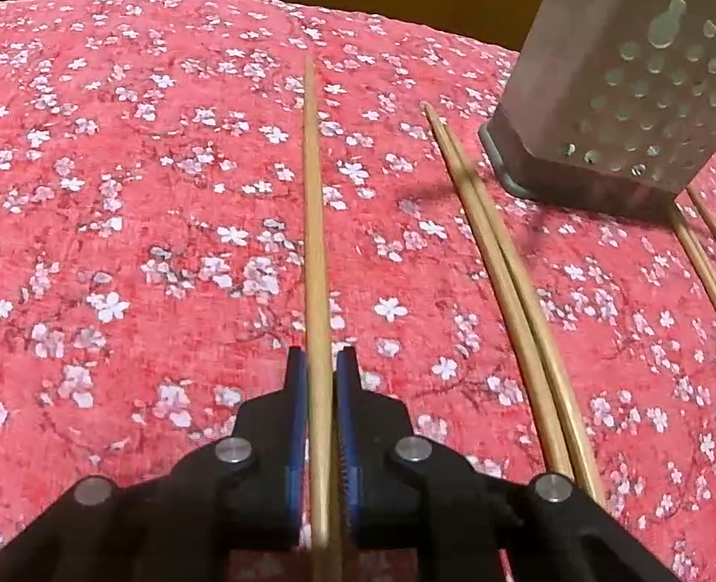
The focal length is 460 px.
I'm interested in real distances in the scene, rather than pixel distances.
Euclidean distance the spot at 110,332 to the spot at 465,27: 148.2 centimetres
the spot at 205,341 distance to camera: 12.9 centimetres
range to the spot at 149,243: 14.3 centimetres
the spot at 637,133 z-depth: 18.0 centimetres
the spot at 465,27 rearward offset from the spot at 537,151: 106.8 centimetres
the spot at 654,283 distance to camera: 20.0 centimetres
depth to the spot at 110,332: 12.2 centimetres
